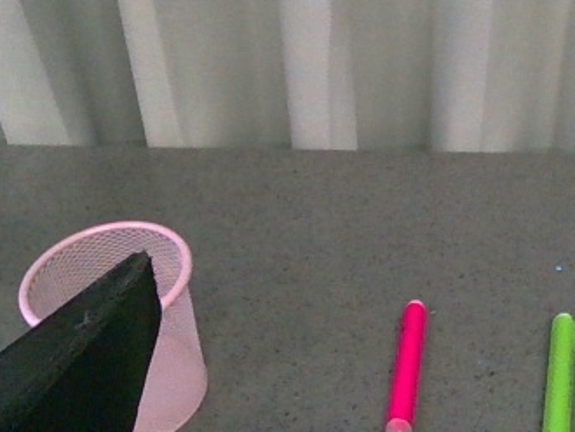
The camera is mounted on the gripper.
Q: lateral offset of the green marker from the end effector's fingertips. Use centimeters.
11.0 centimetres right.
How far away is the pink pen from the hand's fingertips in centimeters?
Roughly 35.2 centimetres.
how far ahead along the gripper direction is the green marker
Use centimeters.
Roughly 23.5 centimetres.
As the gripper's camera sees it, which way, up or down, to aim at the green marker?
Down.
